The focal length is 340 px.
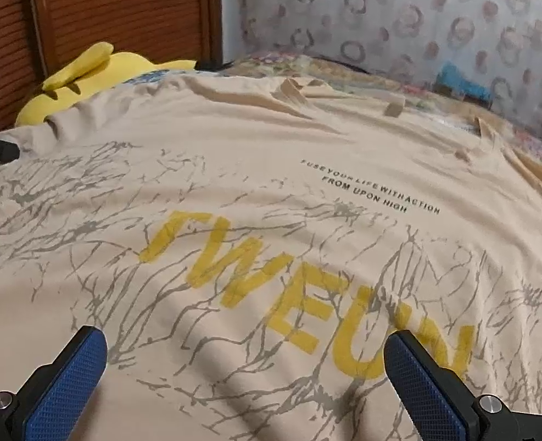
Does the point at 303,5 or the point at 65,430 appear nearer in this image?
the point at 65,430

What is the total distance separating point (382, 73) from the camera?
72.60 inches

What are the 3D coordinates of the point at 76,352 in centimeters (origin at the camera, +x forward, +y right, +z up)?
(8.4, -5.8, -4.0)

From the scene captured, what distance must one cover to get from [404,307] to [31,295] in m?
0.196

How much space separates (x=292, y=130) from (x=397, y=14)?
1.844m

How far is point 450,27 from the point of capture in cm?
149.0

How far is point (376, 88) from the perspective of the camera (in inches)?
46.52

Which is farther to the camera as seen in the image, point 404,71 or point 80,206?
point 404,71

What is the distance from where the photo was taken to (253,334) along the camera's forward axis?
143 millimetres

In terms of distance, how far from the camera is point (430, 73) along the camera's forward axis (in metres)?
1.705

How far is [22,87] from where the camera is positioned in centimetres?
62.7

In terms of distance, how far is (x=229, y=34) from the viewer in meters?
2.112

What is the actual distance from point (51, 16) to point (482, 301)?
94.8 cm

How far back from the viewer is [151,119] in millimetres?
304

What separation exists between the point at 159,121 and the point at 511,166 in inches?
13.58

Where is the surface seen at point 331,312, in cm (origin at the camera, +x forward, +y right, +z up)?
(15.5, 2.9, -4.3)

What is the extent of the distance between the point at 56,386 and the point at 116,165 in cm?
20.7

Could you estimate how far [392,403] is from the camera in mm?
119

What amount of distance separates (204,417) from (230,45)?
96.32 inches

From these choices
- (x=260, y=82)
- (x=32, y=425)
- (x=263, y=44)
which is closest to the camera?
(x=32, y=425)

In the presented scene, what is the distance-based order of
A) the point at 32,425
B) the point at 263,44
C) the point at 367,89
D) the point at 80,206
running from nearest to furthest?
the point at 32,425 < the point at 80,206 < the point at 367,89 < the point at 263,44

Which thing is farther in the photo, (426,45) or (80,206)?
(426,45)

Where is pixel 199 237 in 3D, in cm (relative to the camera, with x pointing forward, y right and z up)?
(18.9, -4.0, -1.0)
